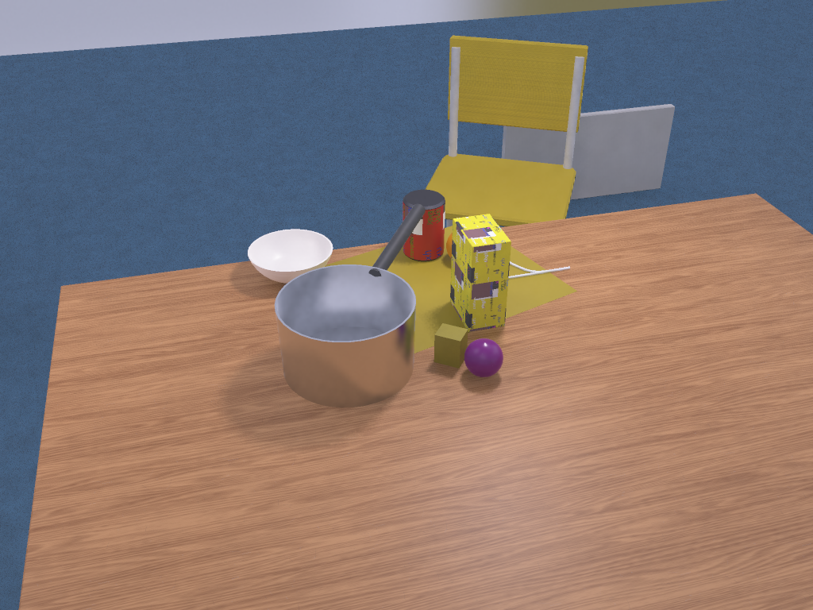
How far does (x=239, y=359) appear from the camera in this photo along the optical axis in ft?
4.188

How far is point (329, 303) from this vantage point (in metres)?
1.310

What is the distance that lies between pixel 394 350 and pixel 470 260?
0.201 meters

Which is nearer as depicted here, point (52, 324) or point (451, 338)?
point (451, 338)

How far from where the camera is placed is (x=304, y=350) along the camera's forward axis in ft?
3.752

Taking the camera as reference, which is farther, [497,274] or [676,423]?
[497,274]

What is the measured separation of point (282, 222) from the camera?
340.0 centimetres

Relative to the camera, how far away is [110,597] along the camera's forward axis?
92.2 cm

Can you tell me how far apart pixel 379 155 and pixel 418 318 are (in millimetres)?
2687

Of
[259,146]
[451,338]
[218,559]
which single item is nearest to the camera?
[218,559]

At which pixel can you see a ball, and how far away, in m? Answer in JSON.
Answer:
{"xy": [483, 357], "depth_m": 1.204}

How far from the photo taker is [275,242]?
4.954 ft

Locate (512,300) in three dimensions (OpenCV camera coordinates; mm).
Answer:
(176, -7, 1409)

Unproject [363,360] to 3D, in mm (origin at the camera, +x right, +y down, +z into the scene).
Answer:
(-58, 74, 1140)

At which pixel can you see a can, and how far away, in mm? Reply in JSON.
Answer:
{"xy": [429, 226], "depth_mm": 1472}

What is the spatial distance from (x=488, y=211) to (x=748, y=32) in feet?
13.177

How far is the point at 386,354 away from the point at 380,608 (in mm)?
354

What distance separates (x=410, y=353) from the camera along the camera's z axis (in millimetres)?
1212

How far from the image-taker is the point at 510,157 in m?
3.373
